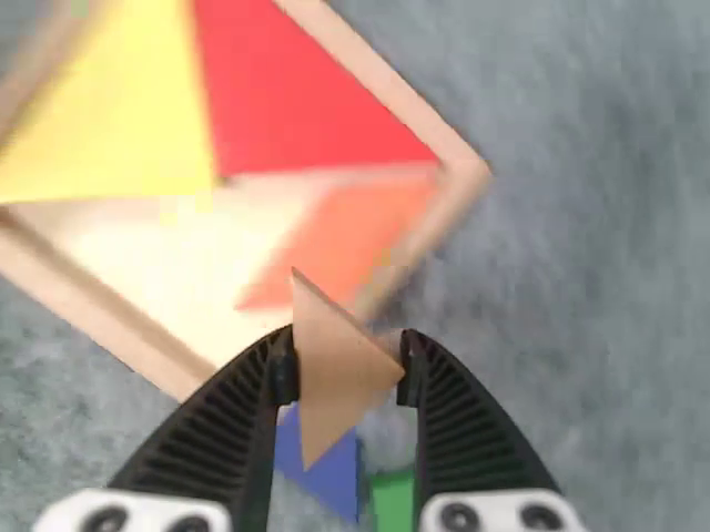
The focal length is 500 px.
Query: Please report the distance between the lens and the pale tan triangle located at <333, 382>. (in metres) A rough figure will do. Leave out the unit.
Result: 0.12
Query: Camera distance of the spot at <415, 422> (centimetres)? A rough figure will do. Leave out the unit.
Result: 18
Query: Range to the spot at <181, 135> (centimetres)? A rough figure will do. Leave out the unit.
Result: 15
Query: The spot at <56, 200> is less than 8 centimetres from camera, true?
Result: no
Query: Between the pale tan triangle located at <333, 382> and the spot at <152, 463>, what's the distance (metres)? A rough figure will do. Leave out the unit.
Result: 0.05
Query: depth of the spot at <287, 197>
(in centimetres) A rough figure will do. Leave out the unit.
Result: 16
